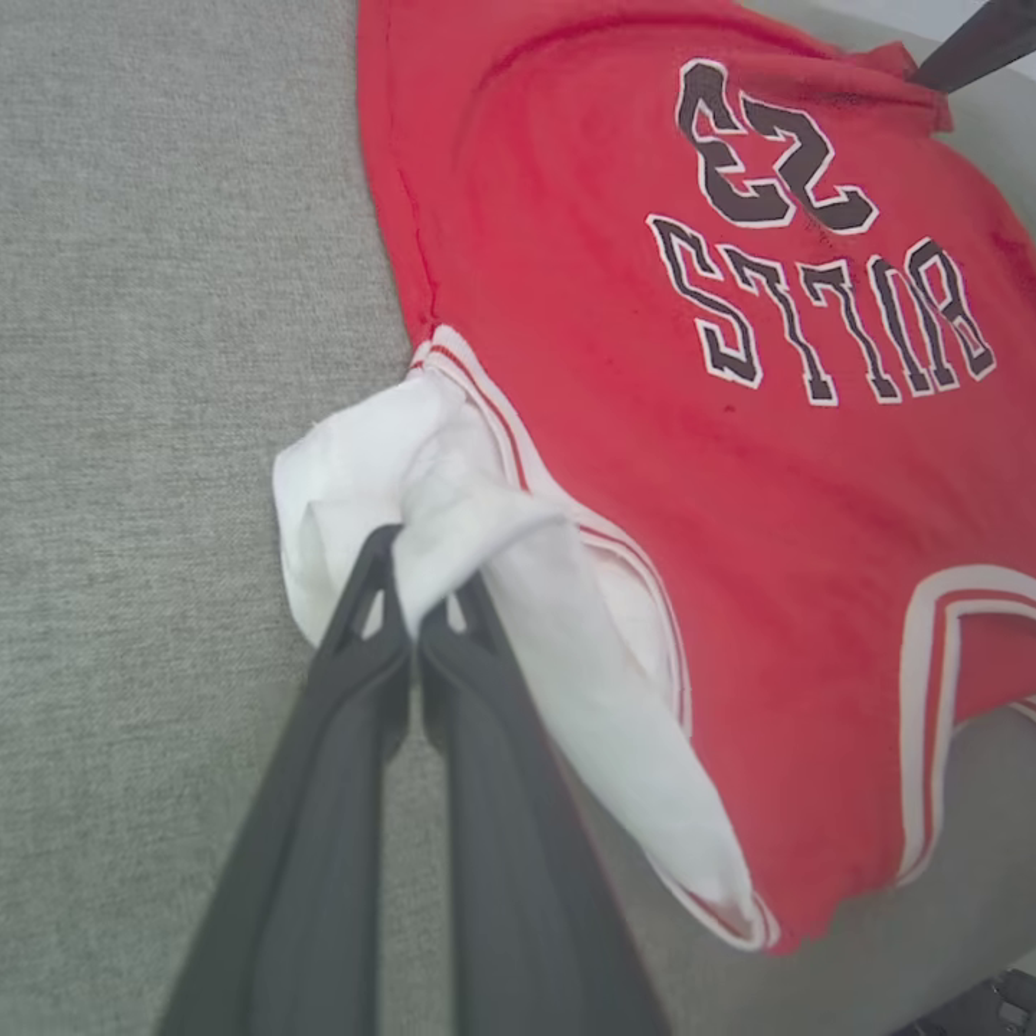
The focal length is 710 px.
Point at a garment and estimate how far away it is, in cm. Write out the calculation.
Pixel: (835, 494)
Opposite edges: (360, 63), (951, 736)
Size in pixels = √((951 - 360)² + (736 - 63)²) = 896 px
Physical size ≈ 28.3 cm
Distance = focal length × physical size / size in pixels = 710 × 28.3 / 896 = 22.4 cm
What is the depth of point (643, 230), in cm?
24.5
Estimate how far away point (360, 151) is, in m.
0.228
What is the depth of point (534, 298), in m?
0.219
